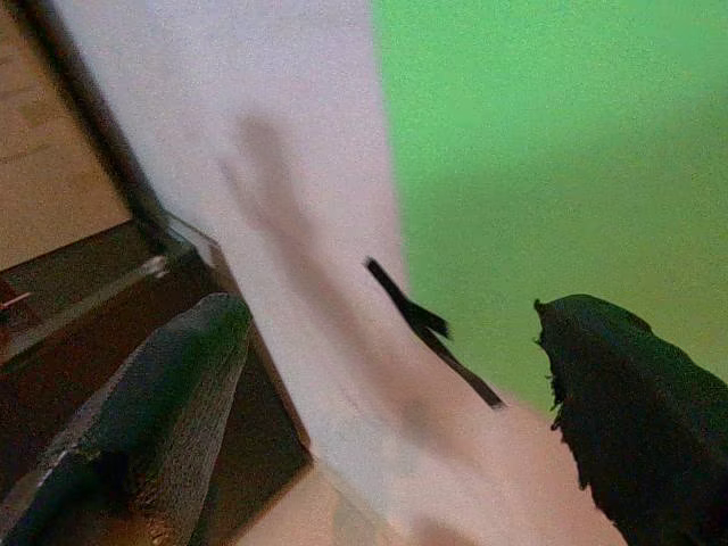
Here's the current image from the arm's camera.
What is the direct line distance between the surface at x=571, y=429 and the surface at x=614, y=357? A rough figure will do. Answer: 20 mm
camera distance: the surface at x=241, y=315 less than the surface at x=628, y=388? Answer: no
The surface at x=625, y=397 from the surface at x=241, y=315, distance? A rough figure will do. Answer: 73 mm
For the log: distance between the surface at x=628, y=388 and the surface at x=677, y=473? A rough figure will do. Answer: 14 mm
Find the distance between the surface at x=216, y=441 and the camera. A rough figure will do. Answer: 79 mm
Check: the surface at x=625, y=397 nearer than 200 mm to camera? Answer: yes
